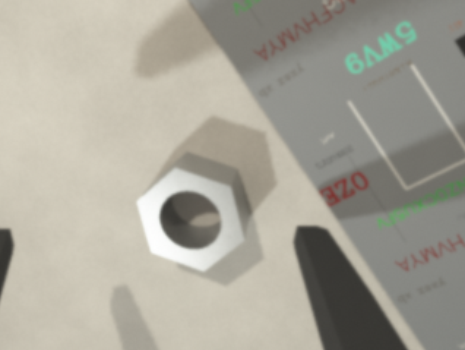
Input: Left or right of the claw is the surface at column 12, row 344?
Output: Left
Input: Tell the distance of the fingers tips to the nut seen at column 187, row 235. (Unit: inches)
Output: 1.1 in
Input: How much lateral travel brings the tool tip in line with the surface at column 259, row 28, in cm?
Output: Right by 2.4 cm
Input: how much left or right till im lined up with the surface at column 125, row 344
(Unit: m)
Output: Left by 0.010 m
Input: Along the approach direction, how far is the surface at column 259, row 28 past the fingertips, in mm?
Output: 24 mm
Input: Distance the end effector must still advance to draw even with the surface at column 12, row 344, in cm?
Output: 2.3 cm
